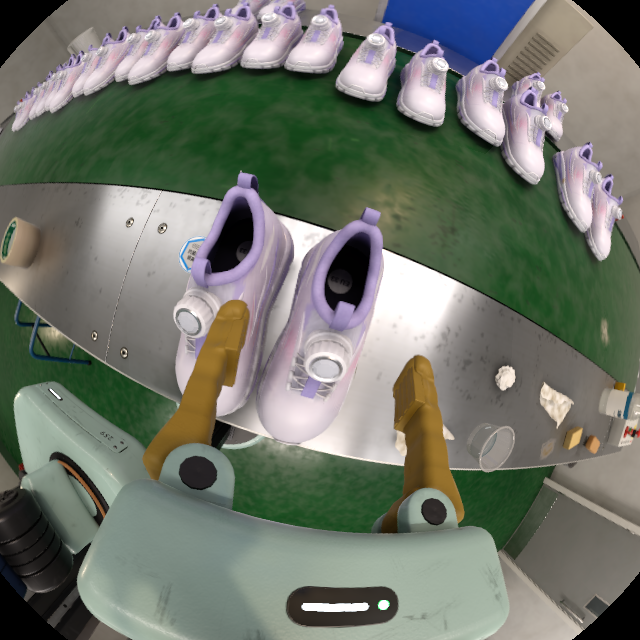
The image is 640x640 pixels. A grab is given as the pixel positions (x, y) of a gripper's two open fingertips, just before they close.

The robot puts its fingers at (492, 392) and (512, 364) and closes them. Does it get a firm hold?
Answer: Yes

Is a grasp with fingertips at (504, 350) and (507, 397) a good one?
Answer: Yes

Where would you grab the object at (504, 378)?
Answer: [[497, 396], [506, 358]]

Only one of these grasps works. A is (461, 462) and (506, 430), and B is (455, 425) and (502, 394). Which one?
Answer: A

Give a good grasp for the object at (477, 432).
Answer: [[462, 449], [503, 422]]

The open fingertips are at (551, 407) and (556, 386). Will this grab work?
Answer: Yes

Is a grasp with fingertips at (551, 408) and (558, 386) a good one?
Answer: Yes

